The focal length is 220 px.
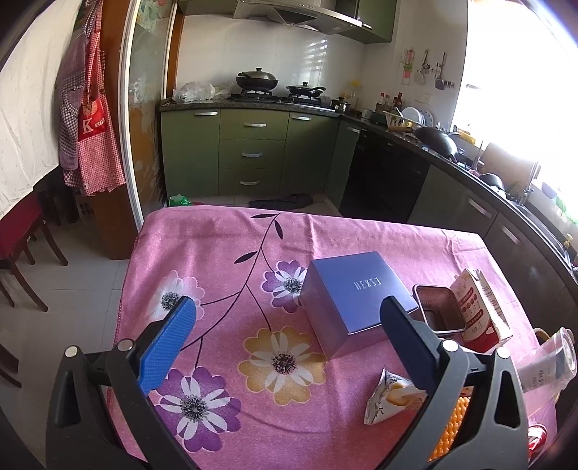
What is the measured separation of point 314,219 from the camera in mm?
296

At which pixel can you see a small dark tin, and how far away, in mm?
(437, 315), 217 mm

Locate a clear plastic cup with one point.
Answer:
(549,358)

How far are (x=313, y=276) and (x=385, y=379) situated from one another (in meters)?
0.11

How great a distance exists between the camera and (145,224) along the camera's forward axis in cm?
25.0

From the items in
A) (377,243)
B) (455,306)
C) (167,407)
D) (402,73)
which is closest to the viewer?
(167,407)

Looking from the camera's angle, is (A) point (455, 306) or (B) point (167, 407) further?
(A) point (455, 306)

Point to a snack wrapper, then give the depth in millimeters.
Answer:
(390,398), 119 millimeters

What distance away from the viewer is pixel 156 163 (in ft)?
4.01

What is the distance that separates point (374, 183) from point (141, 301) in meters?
1.29

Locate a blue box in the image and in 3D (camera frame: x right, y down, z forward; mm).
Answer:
(354, 293), at (53, 44, 167)

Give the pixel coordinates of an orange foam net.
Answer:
(452, 425)

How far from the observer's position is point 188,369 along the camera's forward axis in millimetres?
144

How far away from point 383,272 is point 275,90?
1854mm

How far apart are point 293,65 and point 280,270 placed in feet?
6.55

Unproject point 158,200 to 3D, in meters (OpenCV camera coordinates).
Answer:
(-0.855, -0.243, 1.283)

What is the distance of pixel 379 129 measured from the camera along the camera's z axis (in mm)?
1100

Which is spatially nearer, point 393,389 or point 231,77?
point 393,389

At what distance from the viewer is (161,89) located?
3.544ft

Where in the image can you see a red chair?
(18, 239)

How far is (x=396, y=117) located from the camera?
1.18 meters

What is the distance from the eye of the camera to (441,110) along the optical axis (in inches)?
43.49

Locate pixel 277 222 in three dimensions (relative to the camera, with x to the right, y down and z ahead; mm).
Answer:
(-12, -18, 283)
